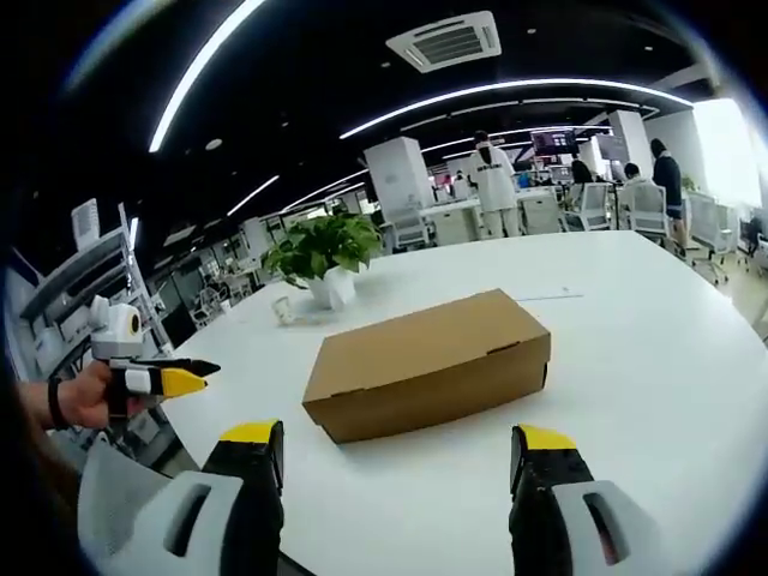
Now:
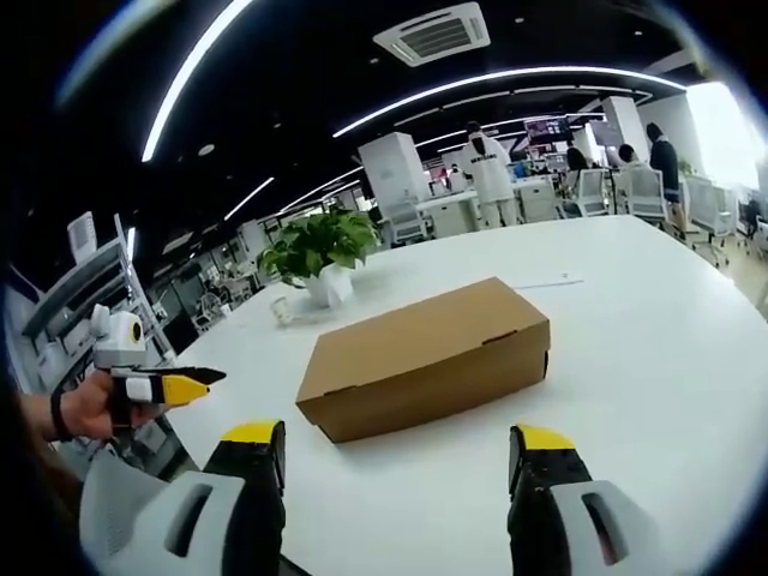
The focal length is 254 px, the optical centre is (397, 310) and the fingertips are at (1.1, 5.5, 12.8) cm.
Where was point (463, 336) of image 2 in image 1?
[468, 345]
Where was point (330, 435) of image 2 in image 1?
[333, 435]
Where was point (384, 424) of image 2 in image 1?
[388, 426]
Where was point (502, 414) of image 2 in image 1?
[502, 421]
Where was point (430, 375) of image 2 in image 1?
[436, 380]
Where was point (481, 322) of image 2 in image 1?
[486, 332]
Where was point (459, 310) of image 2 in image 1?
[463, 319]
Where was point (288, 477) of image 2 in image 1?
[286, 477]
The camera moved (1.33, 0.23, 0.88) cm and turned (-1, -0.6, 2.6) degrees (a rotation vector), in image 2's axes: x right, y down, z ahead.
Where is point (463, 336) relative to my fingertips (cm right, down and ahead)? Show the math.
In image 1: (468, 345)
Lens distortion: small
Without the rotation = (468, 345) rotated by (1, 0.6, -2.6) degrees = (472, 337)
Parallax in x = 472 - 463 = 9 px, too small to triangulate
Estimated depth ≈ 26.9 cm
Right of the camera ≈ 7.2 cm
Down from the camera ≈ 2.8 cm
Offset = (right, down, depth) - fingertips = (7.2, 2.8, 26.9) - (1.1, 5.5, 12.8) = (6.1, -2.7, 14.1) cm
Between the fingers? no
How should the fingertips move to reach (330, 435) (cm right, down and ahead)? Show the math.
In image 1: (333, 435)
Lens distortion: too large to triangulate
Estimated depth ≈ 28.9 cm
Right of the camera ≈ -8.5 cm
Down from the camera ≈ 16.0 cm
Offset = (right, down, depth) - fingertips = (-8.5, 16.0, 28.9) - (1.1, 5.5, 12.8) = (-9.6, 10.5, 16.1) cm
Between the fingers? no
